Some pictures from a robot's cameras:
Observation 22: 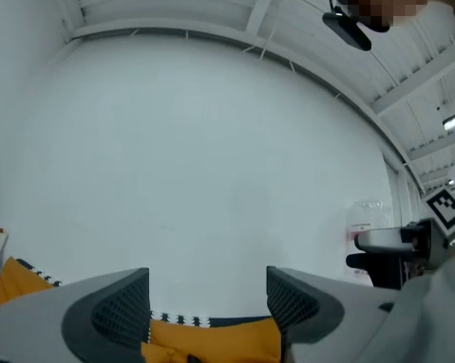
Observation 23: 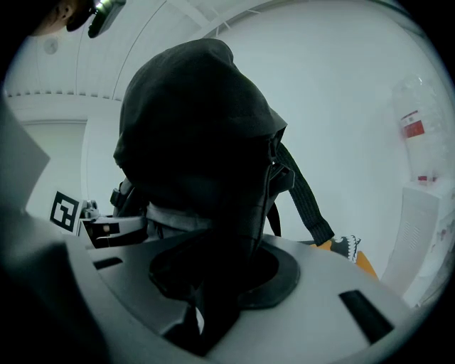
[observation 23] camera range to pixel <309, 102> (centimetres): 45
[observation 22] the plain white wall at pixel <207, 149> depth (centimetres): 73
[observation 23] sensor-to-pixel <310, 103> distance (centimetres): 44
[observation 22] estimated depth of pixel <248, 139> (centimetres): 83
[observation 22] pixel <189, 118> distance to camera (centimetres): 76
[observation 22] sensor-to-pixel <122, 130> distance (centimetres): 62
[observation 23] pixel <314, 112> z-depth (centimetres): 44
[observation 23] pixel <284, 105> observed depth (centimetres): 52
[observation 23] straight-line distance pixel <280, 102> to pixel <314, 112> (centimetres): 21
